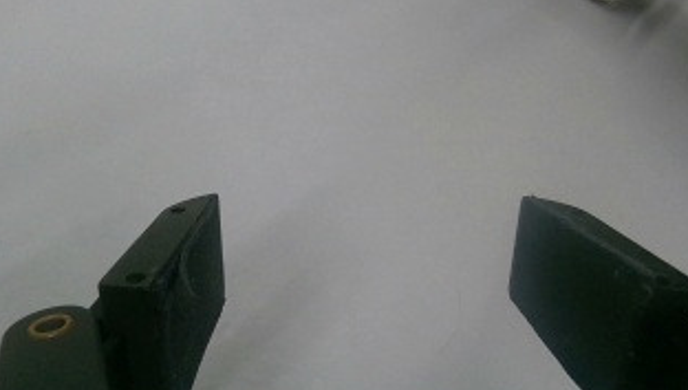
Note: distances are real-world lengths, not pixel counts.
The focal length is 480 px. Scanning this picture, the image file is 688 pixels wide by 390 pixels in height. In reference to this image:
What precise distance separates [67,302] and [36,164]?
50 millimetres

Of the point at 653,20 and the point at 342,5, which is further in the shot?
the point at 653,20

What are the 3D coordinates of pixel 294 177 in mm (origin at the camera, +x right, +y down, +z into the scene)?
(-19, -7, 182)

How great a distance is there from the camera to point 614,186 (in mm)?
241

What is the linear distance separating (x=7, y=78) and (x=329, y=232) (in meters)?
0.13

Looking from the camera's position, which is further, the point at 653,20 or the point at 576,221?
the point at 653,20

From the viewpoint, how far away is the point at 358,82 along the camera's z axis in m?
0.22

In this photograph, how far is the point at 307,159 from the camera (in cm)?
18.8

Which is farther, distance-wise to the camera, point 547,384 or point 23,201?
point 547,384

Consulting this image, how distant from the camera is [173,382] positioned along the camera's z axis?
0.07 m

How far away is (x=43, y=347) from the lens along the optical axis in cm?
6.2

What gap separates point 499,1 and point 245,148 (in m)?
0.20

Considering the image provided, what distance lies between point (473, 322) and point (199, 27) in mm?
164

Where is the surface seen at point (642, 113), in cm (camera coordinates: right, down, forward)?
(16.9, -4.6, 28.2)

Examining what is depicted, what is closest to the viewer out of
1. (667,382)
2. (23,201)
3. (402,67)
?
(667,382)

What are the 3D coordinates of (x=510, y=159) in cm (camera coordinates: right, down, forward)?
(7.7, -1.6, 22.6)

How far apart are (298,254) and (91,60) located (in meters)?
0.11

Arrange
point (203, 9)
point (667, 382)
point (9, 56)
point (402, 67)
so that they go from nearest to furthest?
point (667, 382), point (9, 56), point (203, 9), point (402, 67)

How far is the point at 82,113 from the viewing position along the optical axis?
166 mm

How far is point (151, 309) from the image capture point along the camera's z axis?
69mm

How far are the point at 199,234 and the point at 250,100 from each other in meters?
0.12

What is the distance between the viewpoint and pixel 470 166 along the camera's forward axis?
0.707 feet

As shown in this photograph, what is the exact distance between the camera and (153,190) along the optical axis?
0.524ft
